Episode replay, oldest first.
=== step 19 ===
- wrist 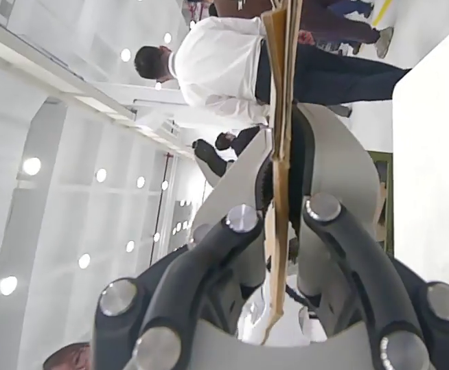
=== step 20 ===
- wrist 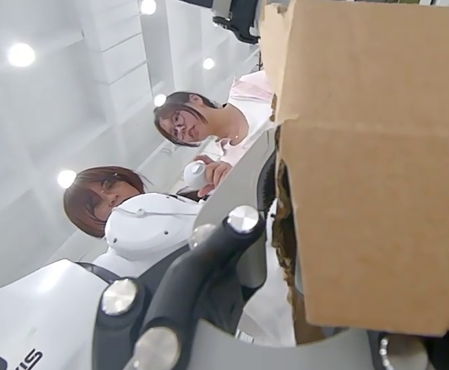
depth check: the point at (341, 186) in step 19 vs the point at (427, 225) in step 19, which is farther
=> the point at (427, 225) in step 19
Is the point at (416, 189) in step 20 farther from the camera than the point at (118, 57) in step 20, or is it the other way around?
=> the point at (118, 57) in step 20
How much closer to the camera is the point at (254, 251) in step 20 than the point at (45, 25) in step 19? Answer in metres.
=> 3.61 m
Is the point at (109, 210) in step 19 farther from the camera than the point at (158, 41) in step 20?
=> yep
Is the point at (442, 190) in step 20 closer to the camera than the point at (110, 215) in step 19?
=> yep
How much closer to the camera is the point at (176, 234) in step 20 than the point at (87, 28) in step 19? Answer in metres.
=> 3.76 m
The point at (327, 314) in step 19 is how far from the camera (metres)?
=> 0.09 m
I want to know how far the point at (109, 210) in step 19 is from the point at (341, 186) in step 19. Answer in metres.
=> 6.43 m
